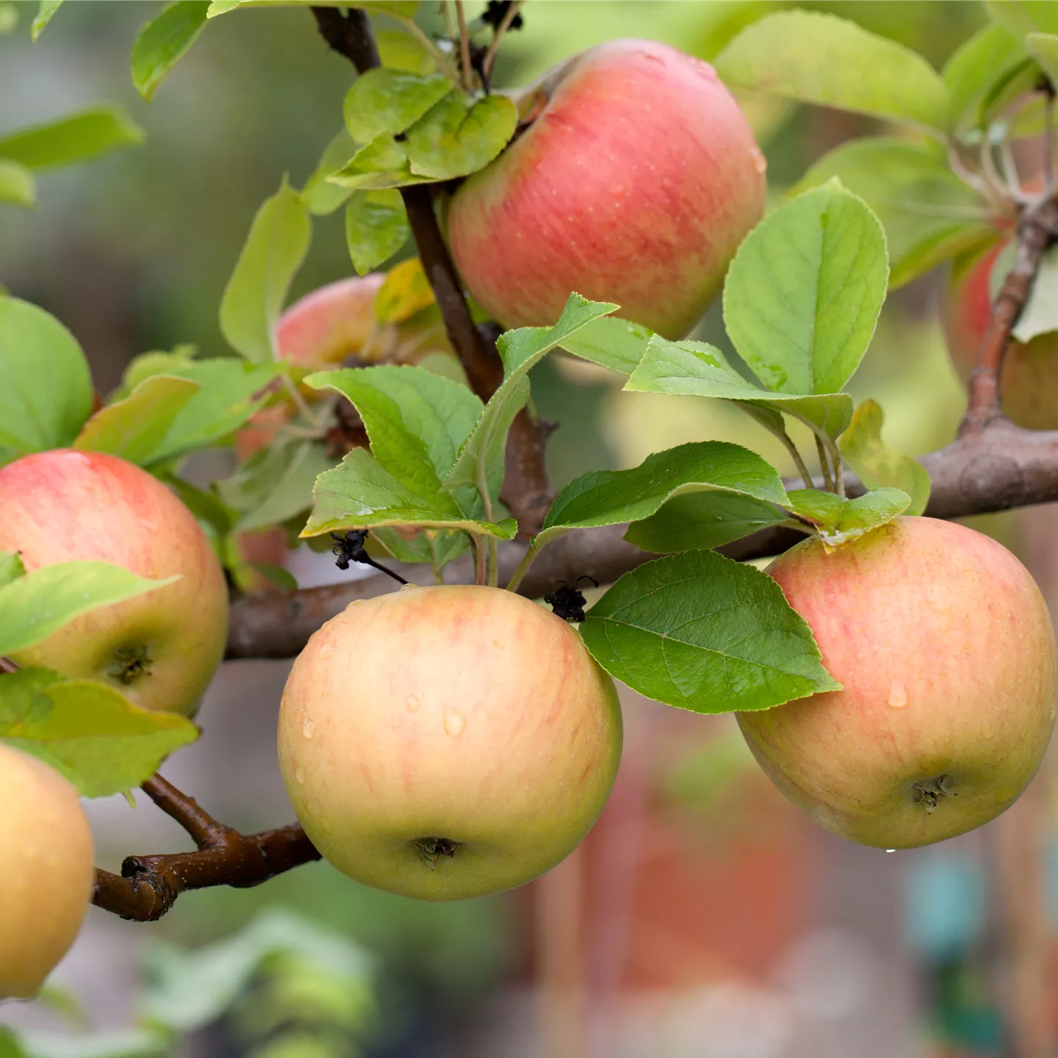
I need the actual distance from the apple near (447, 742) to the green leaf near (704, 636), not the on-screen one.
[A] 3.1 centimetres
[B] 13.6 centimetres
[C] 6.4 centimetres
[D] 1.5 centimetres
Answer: C
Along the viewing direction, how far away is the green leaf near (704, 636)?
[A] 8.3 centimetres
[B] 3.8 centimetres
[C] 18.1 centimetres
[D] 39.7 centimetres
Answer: D
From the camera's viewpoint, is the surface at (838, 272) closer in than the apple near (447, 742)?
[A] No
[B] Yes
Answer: A
